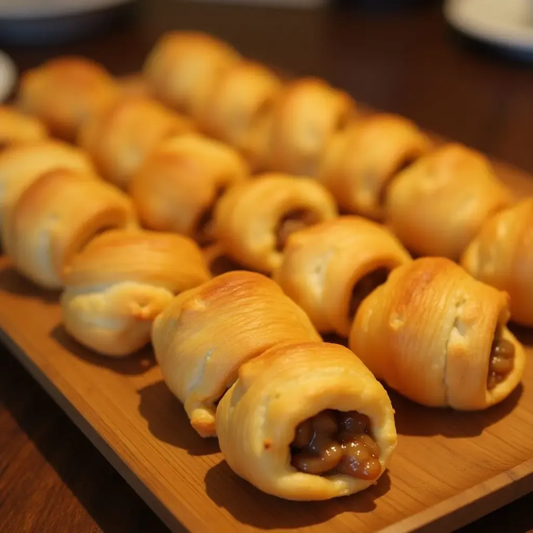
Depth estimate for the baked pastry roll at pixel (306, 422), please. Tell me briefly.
It's 11.5 inches away.
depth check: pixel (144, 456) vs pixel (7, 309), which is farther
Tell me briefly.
Pixel (7, 309) lies farther out.
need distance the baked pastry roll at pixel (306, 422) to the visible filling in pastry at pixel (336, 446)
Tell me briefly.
Just about 0.4 inches.
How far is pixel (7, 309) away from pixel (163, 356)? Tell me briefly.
Just about 3.0 inches.
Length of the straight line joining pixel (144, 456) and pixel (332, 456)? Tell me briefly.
It comes to 2.2 inches.
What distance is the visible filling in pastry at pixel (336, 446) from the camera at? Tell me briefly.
Approximately 11.6 inches.
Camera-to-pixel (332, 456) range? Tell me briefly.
11.5 inches or so.
